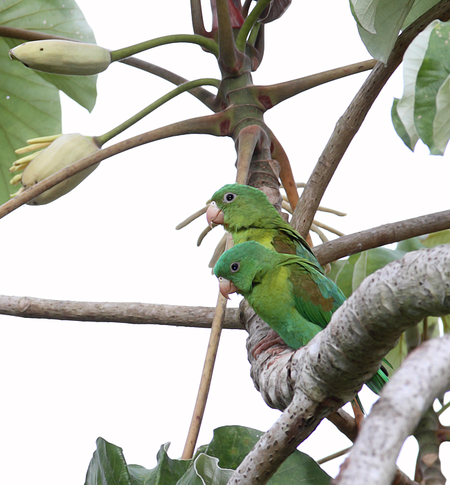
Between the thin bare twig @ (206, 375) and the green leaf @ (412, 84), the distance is 250 mm.
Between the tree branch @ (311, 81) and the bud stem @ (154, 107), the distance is 142 mm.
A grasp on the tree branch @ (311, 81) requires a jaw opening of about 11 mm.
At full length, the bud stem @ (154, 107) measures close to 121 mm.
